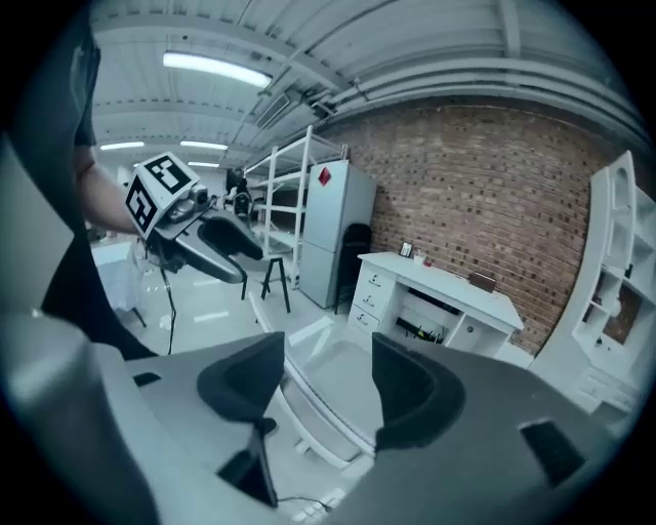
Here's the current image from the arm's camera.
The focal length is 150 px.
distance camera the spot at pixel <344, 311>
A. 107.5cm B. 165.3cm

B

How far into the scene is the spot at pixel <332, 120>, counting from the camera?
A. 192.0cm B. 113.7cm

A

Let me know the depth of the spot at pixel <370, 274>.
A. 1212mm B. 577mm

A

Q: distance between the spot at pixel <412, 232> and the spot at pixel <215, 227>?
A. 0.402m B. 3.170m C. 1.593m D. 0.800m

C

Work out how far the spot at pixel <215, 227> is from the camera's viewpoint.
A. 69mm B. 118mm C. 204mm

C

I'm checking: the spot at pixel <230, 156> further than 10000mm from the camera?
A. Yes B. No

B

